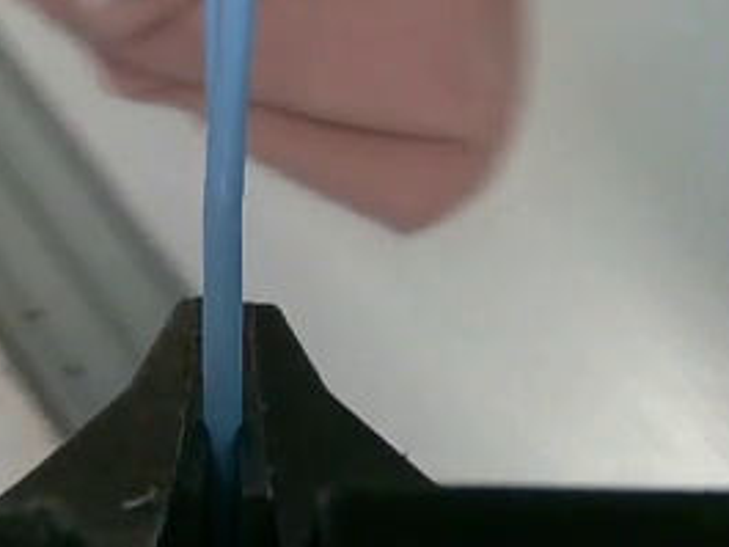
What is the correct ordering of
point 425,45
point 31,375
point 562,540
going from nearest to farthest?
point 562,540
point 425,45
point 31,375

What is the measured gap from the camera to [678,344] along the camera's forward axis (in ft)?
1.349

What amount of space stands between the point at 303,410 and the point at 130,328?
35.8 cm

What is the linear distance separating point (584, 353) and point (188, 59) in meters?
0.189

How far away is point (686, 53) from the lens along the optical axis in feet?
1.403

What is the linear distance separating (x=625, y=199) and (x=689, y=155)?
0.094 feet

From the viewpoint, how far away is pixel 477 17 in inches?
15.99

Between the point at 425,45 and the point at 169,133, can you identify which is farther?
the point at 169,133

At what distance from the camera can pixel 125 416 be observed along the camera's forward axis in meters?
0.102

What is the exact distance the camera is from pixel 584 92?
432 millimetres

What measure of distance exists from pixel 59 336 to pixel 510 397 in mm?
188

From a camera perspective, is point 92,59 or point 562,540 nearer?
point 562,540

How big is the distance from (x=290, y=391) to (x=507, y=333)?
0.319 metres

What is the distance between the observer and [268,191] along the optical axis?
44.9 cm

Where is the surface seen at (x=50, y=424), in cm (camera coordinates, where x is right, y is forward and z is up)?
(-13.1, 44.8, -6.3)

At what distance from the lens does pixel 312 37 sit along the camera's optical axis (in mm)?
406

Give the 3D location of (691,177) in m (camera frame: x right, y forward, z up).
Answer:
(0.121, 0.420, 0.037)

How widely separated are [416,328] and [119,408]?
0.328 m

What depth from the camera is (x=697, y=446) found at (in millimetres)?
405

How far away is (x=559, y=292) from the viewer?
16.59 inches

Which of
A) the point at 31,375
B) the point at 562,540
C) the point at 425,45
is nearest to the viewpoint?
the point at 562,540

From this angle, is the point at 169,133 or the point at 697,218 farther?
the point at 169,133

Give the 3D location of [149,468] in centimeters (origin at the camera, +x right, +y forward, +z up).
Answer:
(-1.8, 8.9, -1.6)
